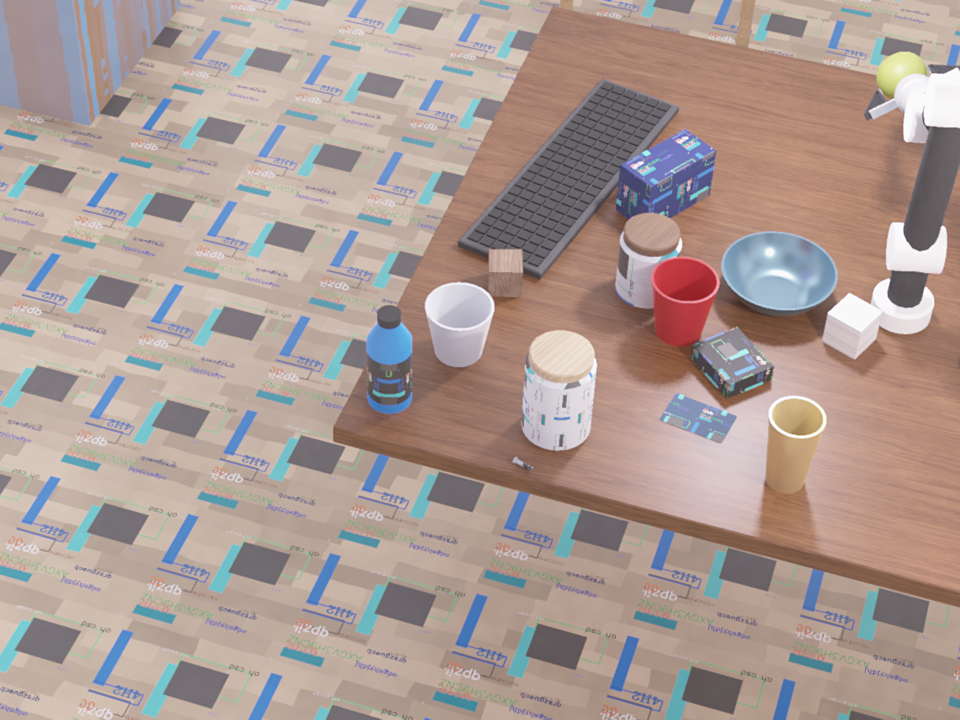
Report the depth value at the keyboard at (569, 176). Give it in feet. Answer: 9.2 feet from the camera.
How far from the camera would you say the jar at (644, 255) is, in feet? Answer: I'd say 8.5 feet.
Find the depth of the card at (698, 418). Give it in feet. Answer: 8.2 feet or so.
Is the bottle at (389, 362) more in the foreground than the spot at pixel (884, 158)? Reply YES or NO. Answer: YES.
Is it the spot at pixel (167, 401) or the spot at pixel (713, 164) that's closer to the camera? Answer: The spot at pixel (713, 164) is the nearer one.
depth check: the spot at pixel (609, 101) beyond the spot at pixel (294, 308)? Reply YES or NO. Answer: NO.
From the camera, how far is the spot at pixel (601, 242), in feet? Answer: I'd say 9.0 feet.
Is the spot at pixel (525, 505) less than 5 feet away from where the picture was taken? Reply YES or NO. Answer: NO.
